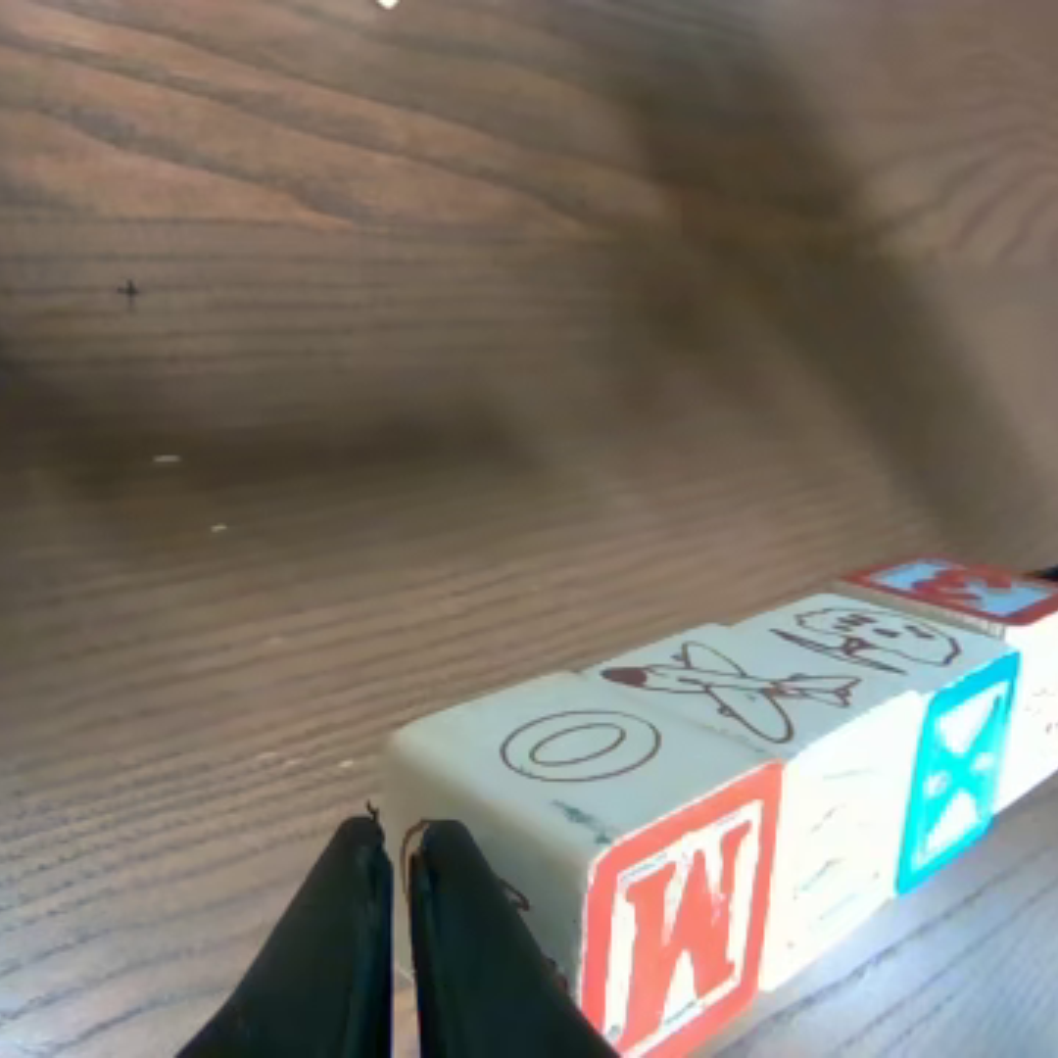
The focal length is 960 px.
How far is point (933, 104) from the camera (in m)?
0.449
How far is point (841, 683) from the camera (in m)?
0.116
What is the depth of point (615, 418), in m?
0.281
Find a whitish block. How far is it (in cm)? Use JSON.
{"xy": [612, 803], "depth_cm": 9.0}
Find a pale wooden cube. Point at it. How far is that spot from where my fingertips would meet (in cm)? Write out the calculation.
Where the fingertips would meet: at (398, 868), depth ≈ 9.5 cm
Pale wooden cube: at (730, 677), depth ≈ 11.6 cm
Ahead = object depth - fingertip depth = 11.6 - 9.5 = 2.1 cm
Right of the fingertips ≈ 4.0 cm
Down from the fingertips ≈ -1.6 cm
Total distance = sqrt(ahead^2 + right^2 + down^2) = sqrt(2.1^2 + 4.0^2 + (-1.6)^2) = 4.8 cm
